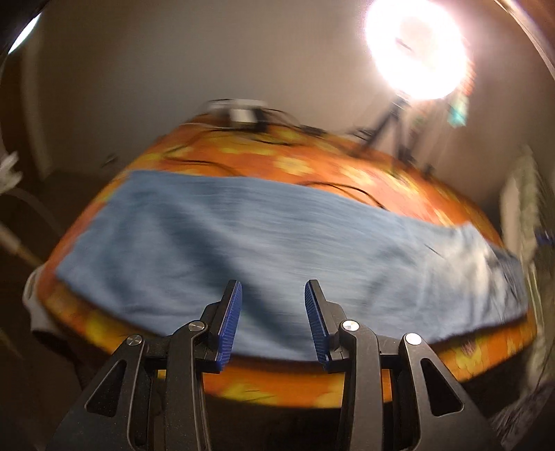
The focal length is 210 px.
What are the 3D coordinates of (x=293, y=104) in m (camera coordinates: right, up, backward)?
(0.053, 0.344, -0.528)

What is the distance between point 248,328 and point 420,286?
21.4 centimetres

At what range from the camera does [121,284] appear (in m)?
0.169

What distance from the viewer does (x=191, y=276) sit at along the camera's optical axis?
18.8cm

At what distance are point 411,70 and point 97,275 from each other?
62.6cm

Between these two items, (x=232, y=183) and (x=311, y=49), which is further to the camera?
(x=311, y=49)

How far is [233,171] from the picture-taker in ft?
1.106

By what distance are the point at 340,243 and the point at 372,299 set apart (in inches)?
3.09

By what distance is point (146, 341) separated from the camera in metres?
0.066

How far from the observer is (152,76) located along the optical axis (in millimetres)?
437

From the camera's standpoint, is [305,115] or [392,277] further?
[305,115]

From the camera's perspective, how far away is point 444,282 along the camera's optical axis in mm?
225

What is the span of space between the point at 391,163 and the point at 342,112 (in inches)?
7.94

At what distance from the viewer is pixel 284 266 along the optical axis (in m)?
0.212

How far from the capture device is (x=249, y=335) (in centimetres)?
16.4

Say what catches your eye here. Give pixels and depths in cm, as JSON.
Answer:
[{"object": "orange bedspread", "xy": [347, 170], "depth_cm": 39.8}]

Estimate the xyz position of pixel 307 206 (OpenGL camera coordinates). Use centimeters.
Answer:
(4.4, 2.7, -28.1)

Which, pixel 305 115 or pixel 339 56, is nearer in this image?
pixel 339 56
